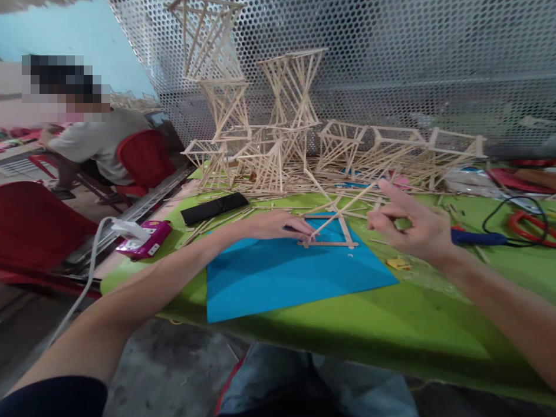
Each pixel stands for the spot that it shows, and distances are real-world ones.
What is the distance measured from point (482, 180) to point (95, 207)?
2.512m

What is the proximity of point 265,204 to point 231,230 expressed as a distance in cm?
17.9

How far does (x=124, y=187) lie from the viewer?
1329 mm

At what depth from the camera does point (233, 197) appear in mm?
663

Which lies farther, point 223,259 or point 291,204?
point 291,204

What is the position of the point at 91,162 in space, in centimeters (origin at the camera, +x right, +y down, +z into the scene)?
(-130.7, -42.7, 120.4)

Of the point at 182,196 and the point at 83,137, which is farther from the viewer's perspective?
the point at 83,137

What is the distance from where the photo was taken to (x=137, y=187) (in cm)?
128.7

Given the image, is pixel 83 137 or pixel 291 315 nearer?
pixel 291 315

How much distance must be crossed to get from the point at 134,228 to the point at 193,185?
0.884 feet

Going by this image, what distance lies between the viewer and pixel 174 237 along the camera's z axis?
38.7 centimetres

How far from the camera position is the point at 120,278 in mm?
312

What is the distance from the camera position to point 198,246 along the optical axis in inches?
11.45

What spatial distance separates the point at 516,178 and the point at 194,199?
2.833 feet

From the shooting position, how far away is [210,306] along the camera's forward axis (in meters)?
0.272

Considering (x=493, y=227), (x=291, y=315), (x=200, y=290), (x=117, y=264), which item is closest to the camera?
(x=291, y=315)

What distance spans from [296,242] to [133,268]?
314 millimetres

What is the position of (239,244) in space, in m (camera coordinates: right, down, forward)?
(-0.078, 0.095, 0.369)

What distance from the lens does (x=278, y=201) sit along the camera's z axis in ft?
1.579

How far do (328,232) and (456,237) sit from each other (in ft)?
0.706

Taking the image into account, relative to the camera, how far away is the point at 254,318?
0.268 meters

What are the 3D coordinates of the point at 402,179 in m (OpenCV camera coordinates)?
(0.351, -0.111, 0.550)

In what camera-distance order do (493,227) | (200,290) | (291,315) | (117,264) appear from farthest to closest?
(493,227), (117,264), (200,290), (291,315)
